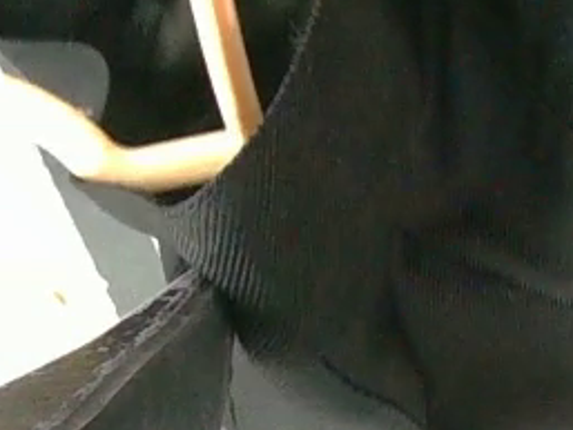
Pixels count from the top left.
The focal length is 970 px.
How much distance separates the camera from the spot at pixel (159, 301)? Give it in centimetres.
13.1 centimetres
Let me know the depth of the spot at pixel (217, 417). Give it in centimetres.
14.0 centimetres
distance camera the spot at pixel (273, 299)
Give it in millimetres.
147 millimetres
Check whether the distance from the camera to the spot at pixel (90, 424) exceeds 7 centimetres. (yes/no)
Yes
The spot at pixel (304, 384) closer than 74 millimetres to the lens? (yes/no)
No
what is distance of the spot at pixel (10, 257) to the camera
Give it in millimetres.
484 millimetres
